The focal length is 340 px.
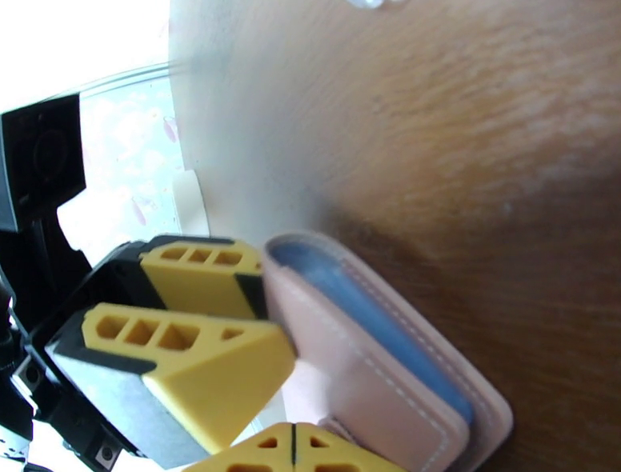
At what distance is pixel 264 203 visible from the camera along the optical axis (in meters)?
0.16

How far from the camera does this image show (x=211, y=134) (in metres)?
0.25

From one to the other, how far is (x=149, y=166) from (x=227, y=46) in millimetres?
555

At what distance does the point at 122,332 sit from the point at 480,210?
0.09 meters

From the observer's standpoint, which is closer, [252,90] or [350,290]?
[350,290]

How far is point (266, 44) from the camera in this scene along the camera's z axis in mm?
111

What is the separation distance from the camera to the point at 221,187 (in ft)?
0.87

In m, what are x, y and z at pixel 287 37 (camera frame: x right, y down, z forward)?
(-0.007, -0.065, 0.094)

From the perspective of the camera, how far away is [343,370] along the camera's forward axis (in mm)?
71

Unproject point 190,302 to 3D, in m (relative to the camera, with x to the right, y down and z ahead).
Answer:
(-0.043, 0.023, 0.113)

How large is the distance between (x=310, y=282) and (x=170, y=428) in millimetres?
56

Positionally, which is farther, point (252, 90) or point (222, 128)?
point (222, 128)

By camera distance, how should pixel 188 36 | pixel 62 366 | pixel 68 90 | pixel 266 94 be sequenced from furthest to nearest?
1. pixel 68 90
2. pixel 188 36
3. pixel 266 94
4. pixel 62 366

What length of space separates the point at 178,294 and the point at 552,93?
0.12 m

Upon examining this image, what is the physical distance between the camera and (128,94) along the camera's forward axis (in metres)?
0.61

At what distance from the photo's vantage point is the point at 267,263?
88 millimetres

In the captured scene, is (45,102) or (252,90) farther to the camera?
(252,90)

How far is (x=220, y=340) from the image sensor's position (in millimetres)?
78

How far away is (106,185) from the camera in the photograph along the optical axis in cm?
59.4

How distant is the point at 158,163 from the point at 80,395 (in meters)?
0.63

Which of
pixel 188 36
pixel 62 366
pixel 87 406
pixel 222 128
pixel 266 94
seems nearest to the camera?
pixel 62 366

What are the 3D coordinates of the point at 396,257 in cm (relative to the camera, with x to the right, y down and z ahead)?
(1.9, 0.5, 7.4)

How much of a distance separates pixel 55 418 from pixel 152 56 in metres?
0.70
